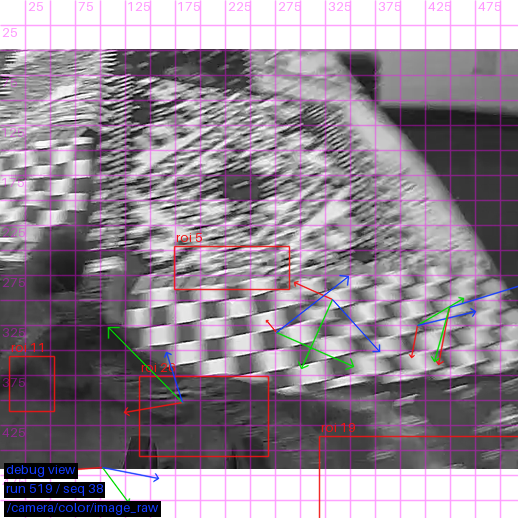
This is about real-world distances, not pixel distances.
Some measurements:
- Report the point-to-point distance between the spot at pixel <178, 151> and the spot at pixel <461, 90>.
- 130.3 cm
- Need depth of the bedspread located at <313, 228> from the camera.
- 31.2 cm
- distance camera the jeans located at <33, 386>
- 16.3 cm
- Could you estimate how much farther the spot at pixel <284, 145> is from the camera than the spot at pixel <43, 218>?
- 9.0 cm
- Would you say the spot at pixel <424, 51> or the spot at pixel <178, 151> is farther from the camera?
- The spot at pixel <424, 51>
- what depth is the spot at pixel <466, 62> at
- 122.4 cm
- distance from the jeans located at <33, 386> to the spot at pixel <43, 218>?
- 15.7 cm
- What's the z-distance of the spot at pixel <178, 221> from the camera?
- 30.7 cm
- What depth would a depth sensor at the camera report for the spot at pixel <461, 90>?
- 130.0 cm
